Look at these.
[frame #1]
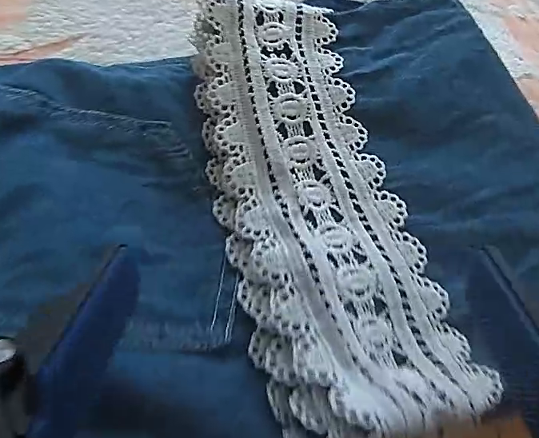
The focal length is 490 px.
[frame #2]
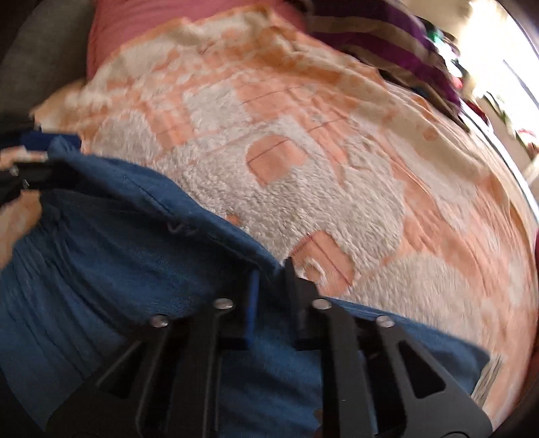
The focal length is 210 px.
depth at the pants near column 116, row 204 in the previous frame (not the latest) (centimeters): 17.2
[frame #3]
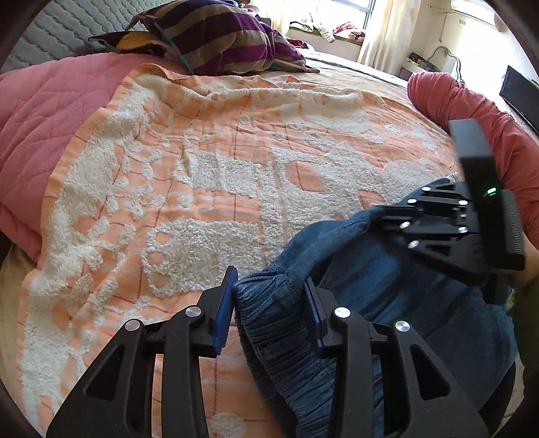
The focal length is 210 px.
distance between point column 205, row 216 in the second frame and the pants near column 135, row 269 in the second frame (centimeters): 5.9
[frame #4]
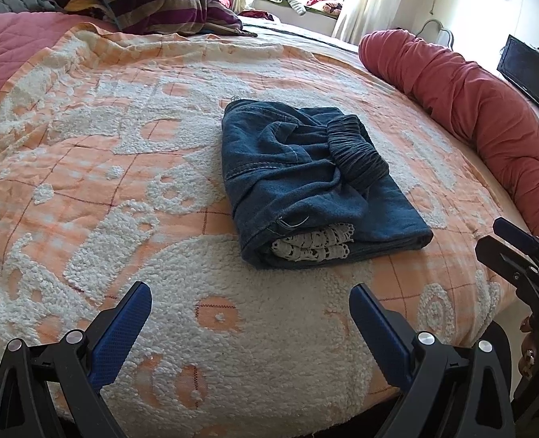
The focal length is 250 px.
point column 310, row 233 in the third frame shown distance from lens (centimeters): 14.1
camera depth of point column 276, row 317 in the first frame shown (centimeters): 15.7
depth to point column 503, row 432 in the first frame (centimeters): 17.6
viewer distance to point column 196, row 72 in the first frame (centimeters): 21.4
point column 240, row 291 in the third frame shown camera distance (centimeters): 10.7
